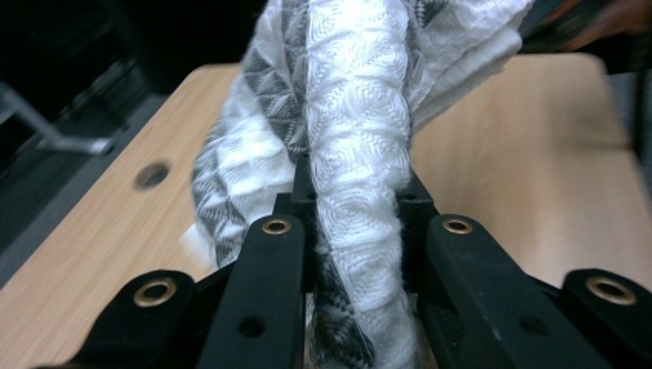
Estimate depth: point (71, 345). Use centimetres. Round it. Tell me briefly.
About 30 cm.

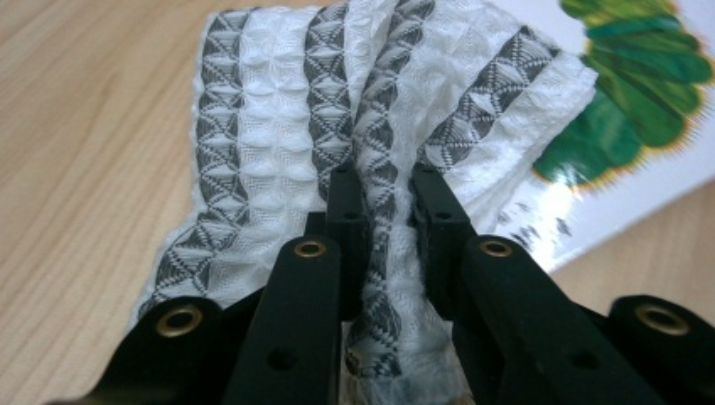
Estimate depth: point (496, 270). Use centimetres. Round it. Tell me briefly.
About 7 cm.

